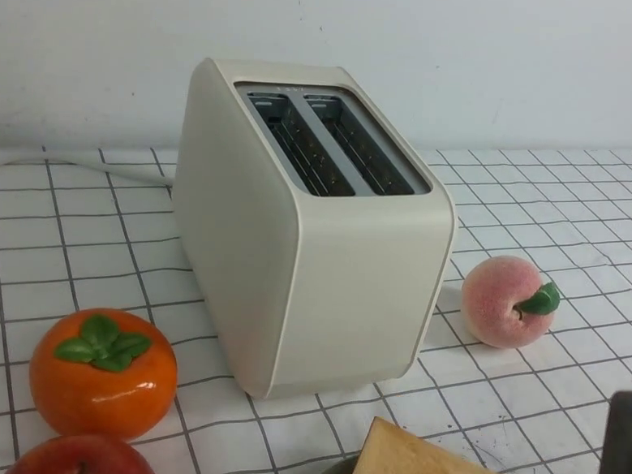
The camera is separated from the peach at (505, 301) by 560 mm.
Relative to the camera, the surface at (395, 259) sits at a depth of 433 mm.
In this photo, of the surface at (41, 421) and the surface at (66, 260), the one closer to the camera is the surface at (41, 421).
Between the surface at (471, 370) and the surface at (222, 178), the one closer to the camera is the surface at (222, 178).
distance from the surface at (395, 259) to the peach at (505, 301) is roughly 166 mm
